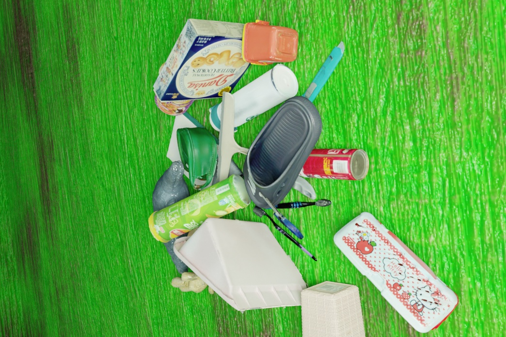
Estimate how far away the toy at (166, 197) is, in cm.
107.1
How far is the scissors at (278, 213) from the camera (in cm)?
82.5
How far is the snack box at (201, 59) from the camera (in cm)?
89.0
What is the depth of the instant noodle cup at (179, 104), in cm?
105.8
